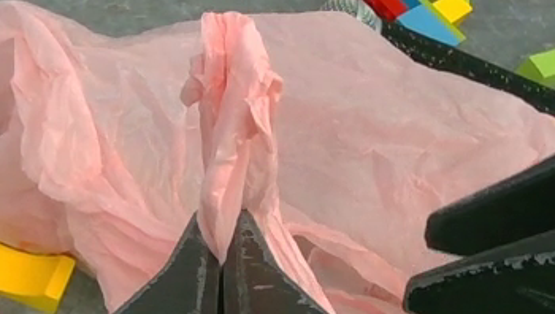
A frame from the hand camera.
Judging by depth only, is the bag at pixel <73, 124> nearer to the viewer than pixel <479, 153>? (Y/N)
Y
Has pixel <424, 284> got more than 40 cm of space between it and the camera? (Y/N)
N
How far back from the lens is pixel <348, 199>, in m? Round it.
0.35 m
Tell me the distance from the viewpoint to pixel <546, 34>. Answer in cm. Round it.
70 cm
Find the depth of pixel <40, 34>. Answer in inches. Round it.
10 in
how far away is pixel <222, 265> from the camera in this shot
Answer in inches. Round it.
5 in
